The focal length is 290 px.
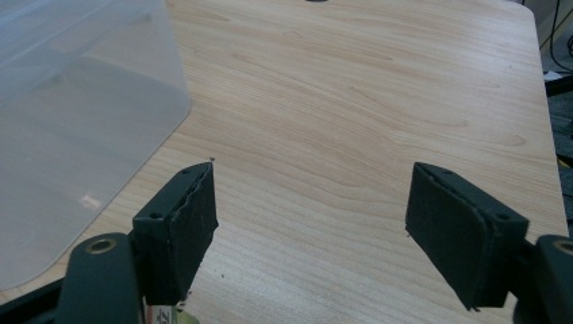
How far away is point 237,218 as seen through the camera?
18.4cm

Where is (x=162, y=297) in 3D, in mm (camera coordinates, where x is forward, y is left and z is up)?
(70, 29, -32)

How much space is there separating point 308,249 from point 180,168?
104mm

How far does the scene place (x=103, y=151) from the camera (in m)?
0.17

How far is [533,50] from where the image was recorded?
0.983ft

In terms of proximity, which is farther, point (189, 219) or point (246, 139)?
point (246, 139)

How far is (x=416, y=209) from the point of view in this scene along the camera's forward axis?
9.4cm

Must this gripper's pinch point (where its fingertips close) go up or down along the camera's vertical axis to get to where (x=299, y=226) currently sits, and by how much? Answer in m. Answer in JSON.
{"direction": "down", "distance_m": 0.033}

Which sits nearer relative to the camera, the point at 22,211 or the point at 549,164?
the point at 22,211

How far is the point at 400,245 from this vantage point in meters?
0.18

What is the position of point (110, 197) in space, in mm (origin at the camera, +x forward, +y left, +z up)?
(187, 112, -23)

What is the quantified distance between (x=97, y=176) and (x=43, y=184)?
3.0 centimetres

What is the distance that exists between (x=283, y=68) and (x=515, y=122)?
20.1 cm

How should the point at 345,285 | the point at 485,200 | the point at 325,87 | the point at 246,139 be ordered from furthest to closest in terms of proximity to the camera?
the point at 325,87, the point at 246,139, the point at 345,285, the point at 485,200

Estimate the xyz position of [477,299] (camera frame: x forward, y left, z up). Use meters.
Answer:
(0.069, -0.045, -0.033)

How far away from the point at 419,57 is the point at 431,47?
0.078 ft

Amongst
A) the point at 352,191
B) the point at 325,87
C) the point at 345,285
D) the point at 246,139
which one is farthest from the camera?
the point at 325,87

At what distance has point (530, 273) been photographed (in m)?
0.06

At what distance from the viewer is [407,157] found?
21.4 cm

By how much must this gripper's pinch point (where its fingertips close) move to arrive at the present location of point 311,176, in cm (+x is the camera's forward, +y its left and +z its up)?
(9.1, -0.9, -0.3)

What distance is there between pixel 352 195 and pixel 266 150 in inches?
2.69

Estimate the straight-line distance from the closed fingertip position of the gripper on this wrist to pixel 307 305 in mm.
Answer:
82

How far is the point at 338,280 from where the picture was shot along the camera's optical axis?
0.16 m

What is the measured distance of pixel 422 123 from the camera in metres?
0.23

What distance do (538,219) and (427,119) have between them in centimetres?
9.9

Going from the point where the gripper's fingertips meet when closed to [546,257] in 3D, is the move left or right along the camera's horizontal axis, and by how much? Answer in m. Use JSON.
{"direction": "right", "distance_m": 0.043}

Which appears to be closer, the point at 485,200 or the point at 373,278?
the point at 485,200
